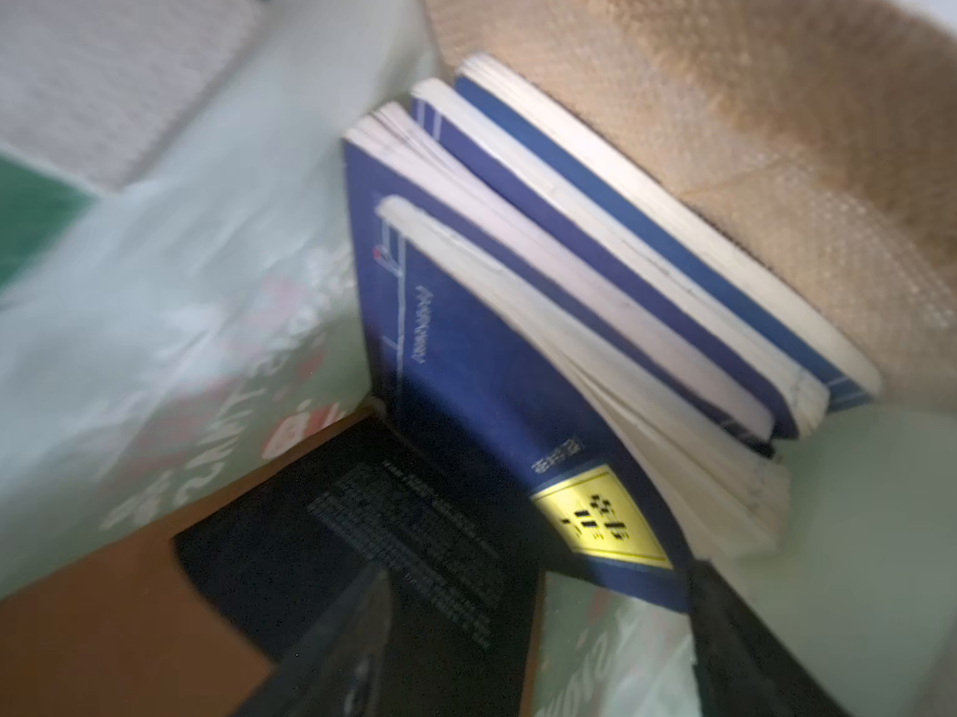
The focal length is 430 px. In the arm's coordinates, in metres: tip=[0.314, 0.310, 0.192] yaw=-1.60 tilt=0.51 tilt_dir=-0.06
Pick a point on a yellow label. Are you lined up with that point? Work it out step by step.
Yellow label: pixel (589, 505)
Going straight down, the gripper lands at: (540, 493)
Offset right in the picture ≈ 0.016 m
Offset up in the picture ≈ 0.001 m
Picture right, in the arm's axes = (cos(yaw), sin(yaw)) = (cos(-1.60), sin(-1.60)) = (-0.029, -1.000)
Picture up, in the arm's axes = (-sin(yaw), cos(yaw)) = (1.000, -0.029)
Move = offset right · picture right + offset up · picture up = 0.016 · (-0.029, -1.000) + 0.001 · (1.000, -0.029) = (0.001, -0.016) m
Goal = tip + move = (0.314, 0.310) + (0.001, -0.016) = (0.315, 0.294) m
Length of the move = √(0.001² + (-0.016)²) = 0.016 m
Lined up (within 0.02 m)? 0.016 < 0.02, so yes
